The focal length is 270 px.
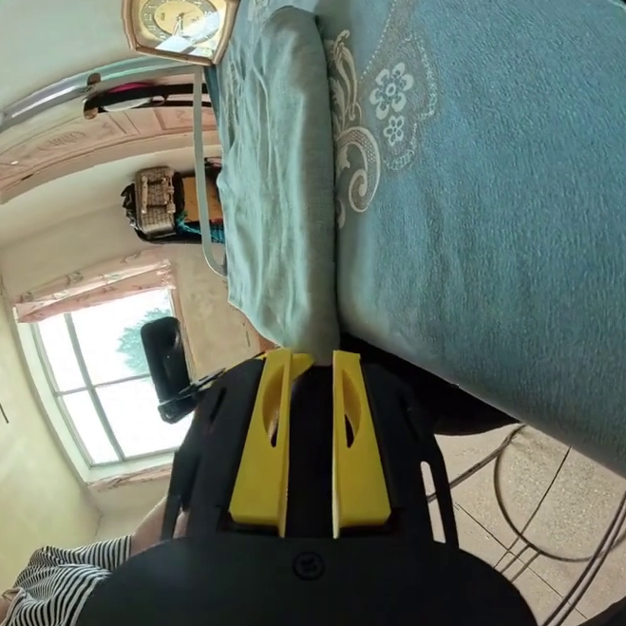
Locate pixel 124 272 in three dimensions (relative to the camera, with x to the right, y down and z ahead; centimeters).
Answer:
(-206.1, -53.0, 254.8)

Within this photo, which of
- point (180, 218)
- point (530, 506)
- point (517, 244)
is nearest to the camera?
point (517, 244)

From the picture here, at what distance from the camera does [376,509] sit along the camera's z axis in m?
0.05

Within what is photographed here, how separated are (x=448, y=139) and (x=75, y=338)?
399.1 centimetres

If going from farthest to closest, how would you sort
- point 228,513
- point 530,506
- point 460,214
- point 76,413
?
point 76,413 > point 530,506 > point 460,214 > point 228,513

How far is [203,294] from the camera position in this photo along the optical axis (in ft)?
9.91

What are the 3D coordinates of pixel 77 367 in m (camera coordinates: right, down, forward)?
(-3.132, 0.564, 2.678)

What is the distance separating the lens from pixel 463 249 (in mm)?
99

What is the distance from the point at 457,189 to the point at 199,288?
321.4 cm

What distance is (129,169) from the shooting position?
1.75m

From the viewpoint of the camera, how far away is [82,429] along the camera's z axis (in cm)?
276.1

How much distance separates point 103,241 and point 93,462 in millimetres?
3231

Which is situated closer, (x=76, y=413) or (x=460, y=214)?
(x=460, y=214)

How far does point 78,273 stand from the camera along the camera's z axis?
7.711ft

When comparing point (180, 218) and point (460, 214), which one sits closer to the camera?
point (460, 214)

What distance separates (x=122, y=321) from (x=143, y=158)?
203.1 centimetres

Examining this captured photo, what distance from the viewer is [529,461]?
1.648 feet

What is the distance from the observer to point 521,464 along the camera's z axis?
1.713 ft

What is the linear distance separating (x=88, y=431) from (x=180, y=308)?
2417 mm

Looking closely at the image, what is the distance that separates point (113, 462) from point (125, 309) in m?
2.41

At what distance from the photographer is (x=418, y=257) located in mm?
124

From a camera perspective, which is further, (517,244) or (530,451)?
(530,451)

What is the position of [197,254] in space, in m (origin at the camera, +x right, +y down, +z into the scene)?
(-1.303, -0.701, 2.877)
